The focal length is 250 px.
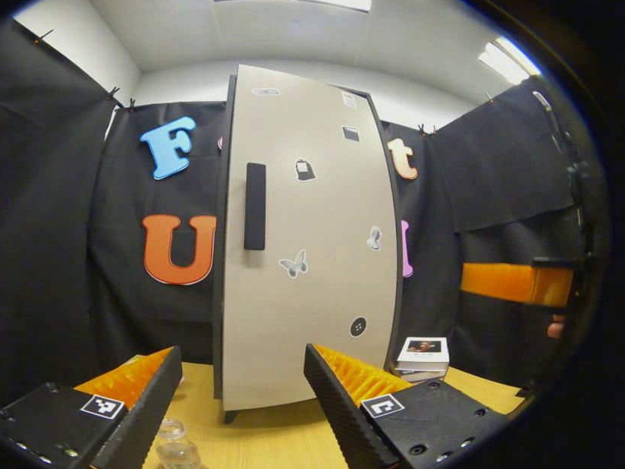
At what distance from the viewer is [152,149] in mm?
790

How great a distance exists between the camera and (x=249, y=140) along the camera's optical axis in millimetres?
348

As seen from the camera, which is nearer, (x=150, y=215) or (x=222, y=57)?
(x=150, y=215)

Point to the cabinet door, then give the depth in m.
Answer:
(309, 240), 0.376 m

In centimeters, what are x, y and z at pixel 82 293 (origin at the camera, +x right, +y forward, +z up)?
(-81.5, 56.1, -24.9)

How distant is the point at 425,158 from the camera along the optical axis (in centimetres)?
116.3

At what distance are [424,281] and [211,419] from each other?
98.7 centimetres

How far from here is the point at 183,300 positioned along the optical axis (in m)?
0.725

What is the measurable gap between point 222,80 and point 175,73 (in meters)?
0.452

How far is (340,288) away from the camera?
15.66 inches

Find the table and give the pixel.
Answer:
(266, 453)

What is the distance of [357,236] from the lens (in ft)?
1.419

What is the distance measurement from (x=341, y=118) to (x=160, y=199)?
2.333ft

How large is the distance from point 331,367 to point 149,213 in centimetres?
89.0

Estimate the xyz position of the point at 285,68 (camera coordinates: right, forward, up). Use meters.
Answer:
(-0.098, 1.515, 1.493)

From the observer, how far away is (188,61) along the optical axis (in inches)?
53.88

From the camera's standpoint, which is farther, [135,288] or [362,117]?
[135,288]

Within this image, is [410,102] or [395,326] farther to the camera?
[410,102]

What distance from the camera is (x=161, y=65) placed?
1.295m
